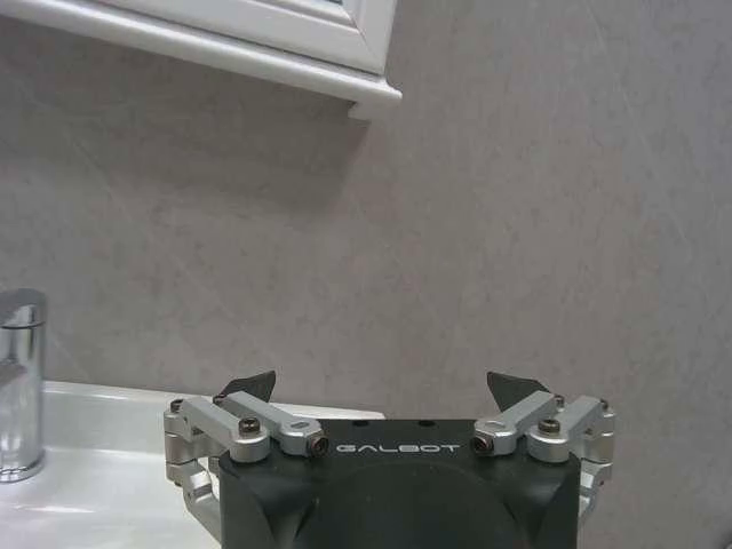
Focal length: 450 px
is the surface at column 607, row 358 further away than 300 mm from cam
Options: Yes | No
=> Yes
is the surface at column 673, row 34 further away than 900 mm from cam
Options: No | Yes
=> No
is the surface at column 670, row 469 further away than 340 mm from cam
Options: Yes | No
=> Yes
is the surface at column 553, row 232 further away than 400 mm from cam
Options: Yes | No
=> Yes
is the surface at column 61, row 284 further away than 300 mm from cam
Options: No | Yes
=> Yes
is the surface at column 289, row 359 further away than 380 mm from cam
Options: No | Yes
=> Yes
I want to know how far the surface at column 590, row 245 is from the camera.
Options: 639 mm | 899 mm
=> 639 mm
